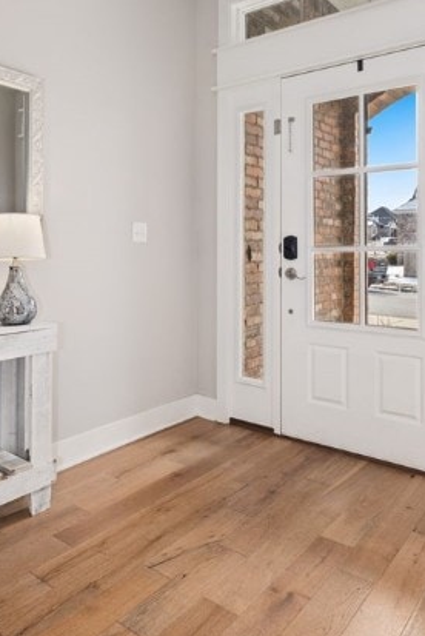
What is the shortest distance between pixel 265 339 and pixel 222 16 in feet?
6.96

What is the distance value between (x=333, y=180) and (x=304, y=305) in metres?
0.74

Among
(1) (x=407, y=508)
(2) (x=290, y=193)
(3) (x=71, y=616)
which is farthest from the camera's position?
(2) (x=290, y=193)

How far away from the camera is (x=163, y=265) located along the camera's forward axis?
11.5 ft

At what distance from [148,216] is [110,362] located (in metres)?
0.90

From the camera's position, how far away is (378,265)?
118 inches

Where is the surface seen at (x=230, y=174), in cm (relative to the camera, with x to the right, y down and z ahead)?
(12, -94, 347)

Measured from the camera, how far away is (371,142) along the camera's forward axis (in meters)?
2.90

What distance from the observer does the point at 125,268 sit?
10.6 ft

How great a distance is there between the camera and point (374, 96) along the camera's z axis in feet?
9.32

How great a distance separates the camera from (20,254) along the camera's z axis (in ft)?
7.28

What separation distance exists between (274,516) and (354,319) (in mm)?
1128

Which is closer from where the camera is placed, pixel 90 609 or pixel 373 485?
pixel 90 609

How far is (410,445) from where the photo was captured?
3.00m

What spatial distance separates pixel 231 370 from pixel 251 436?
42 cm

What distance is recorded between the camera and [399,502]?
269 centimetres

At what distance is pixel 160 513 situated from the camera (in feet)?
8.30

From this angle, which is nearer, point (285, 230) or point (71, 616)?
point (71, 616)

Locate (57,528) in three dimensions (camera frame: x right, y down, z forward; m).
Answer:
(-0.63, 0.82, 2.39)

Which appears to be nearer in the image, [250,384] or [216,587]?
[216,587]

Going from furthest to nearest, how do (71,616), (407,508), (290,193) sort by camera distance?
1. (290,193)
2. (407,508)
3. (71,616)

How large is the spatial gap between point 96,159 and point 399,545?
2.27 m

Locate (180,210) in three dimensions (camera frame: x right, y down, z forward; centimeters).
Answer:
(-21, -73, 360)
